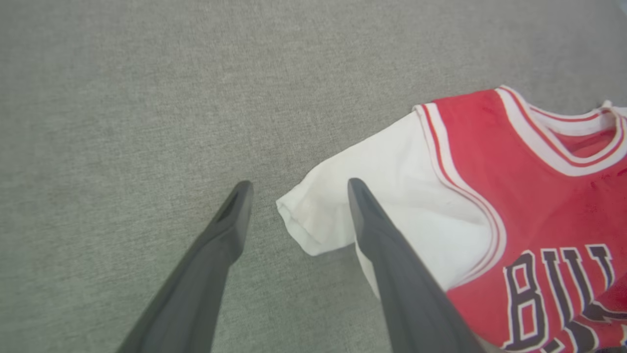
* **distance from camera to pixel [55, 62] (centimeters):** 15.1
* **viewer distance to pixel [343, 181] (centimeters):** 15.7
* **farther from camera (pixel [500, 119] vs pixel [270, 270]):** pixel [500, 119]
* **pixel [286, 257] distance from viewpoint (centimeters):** 14.1
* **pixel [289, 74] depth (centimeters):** 17.5
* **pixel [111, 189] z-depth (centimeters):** 13.4
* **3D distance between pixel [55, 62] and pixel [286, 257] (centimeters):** 20.1
